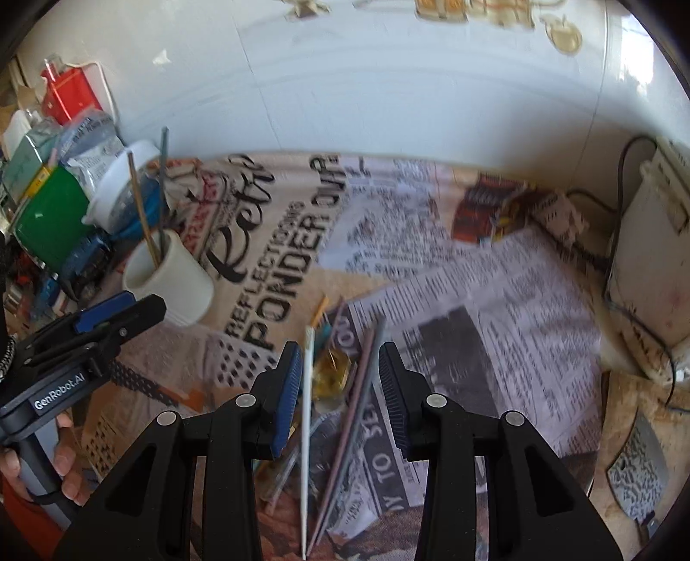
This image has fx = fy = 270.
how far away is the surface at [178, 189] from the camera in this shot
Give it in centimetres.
Maybe 40.8 centimetres.

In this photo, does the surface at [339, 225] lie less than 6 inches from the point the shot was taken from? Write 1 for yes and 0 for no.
0

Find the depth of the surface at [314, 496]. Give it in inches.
It's 7.1 inches away.

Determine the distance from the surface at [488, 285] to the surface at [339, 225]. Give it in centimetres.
Close to 19.4 centimetres.

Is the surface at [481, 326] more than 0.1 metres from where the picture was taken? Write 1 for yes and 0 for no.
1

